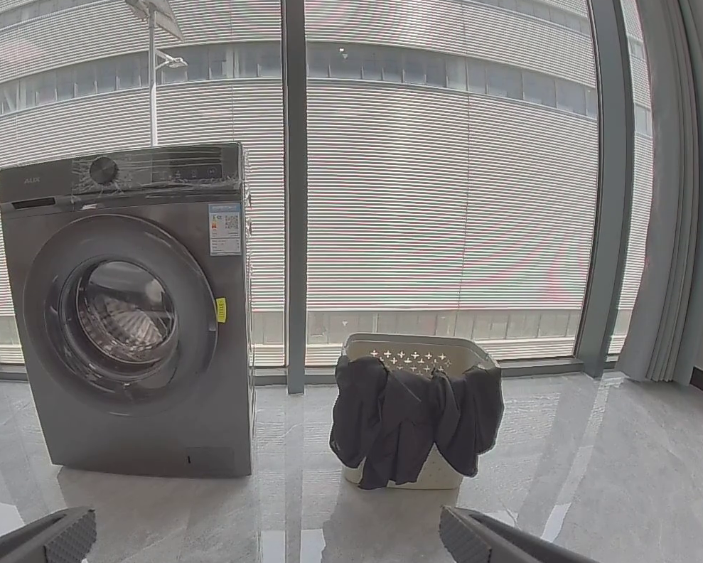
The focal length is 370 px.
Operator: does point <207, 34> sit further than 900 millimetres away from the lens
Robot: Yep.
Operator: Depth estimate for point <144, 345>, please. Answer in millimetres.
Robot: 764 millimetres.
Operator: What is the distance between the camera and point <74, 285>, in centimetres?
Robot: 68.5 centimetres.
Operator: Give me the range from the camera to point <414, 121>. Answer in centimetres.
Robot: 144.6 centimetres.
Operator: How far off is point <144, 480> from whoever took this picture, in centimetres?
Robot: 78.4 centimetres.
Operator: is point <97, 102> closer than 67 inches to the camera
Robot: Yep.
